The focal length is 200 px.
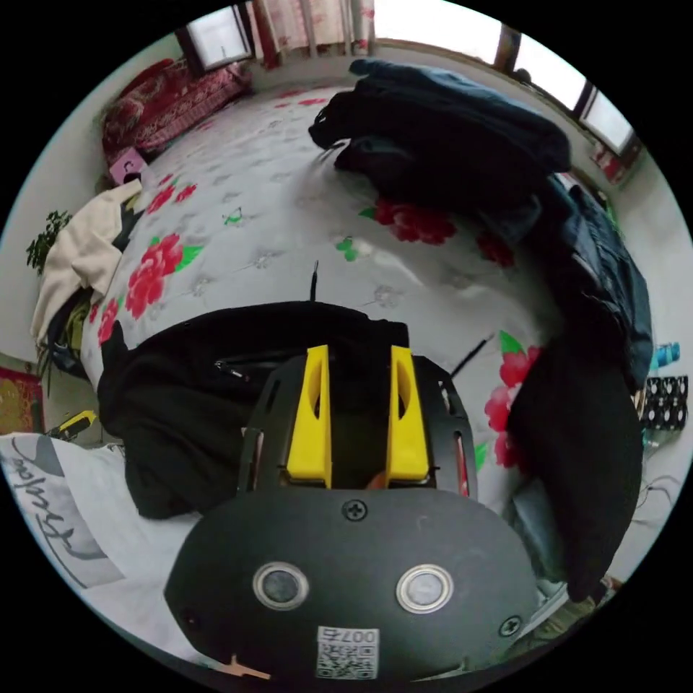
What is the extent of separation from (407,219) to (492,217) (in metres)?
0.13

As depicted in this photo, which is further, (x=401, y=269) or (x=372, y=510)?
(x=401, y=269)

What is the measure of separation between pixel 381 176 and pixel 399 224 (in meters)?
0.10

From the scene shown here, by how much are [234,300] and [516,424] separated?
16.01 inches

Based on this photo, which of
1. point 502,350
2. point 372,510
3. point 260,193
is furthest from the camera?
point 260,193

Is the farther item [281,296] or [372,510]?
[281,296]

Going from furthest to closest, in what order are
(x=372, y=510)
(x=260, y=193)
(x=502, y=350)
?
(x=260, y=193) > (x=502, y=350) > (x=372, y=510)

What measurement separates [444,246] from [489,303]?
105 millimetres

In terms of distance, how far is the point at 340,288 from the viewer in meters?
0.24

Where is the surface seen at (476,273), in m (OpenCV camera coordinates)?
(0.186, -0.119, 0.248)

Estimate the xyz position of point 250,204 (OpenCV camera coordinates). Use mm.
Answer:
(-177, -269, 281)

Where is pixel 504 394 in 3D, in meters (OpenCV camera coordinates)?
(0.205, 0.052, 0.219)

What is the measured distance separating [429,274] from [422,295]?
3.5cm

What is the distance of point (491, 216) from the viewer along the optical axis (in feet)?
0.66

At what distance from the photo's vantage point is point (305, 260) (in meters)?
0.25

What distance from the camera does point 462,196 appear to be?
203 mm

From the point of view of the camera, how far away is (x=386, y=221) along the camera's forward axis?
0.26 metres

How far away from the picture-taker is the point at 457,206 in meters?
0.24

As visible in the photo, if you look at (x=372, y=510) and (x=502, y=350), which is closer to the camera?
(x=372, y=510)

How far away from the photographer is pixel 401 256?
0.25 m

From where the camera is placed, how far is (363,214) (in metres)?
0.27

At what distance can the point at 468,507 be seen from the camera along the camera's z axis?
0.04 metres

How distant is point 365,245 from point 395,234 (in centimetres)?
5.0
